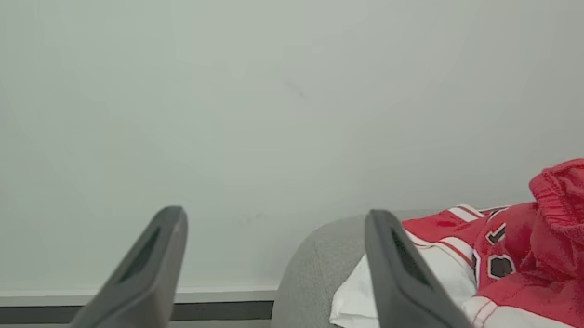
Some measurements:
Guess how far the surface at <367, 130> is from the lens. It's about 71.3 centimeters away.
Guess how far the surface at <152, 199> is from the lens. It's about 71.9 centimeters away.
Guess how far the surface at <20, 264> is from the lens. It's about 74.1 centimeters away.
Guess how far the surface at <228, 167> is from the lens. It's about 71.4 centimeters away.
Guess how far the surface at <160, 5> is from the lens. It's about 62.2 centimeters away.
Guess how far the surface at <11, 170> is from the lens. It's about 68.2 centimeters away.
